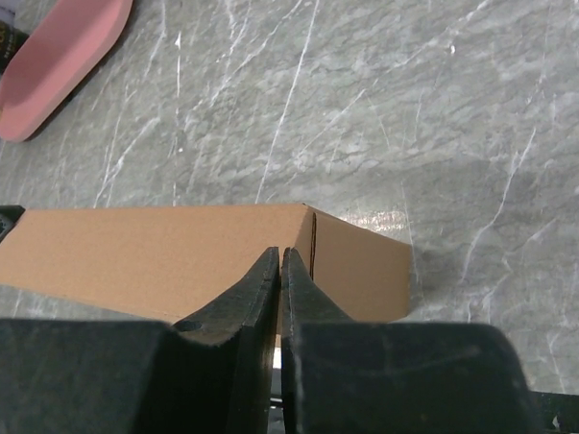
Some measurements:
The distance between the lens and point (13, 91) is 692 millimetres.
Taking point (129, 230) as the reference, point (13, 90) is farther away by 482 millimetres.
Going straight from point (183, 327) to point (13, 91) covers 827 millimetres.
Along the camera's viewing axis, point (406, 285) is 309 millimetres out.
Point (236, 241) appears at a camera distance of 170 millimetres.
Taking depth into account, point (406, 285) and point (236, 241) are 189 millimetres apart.
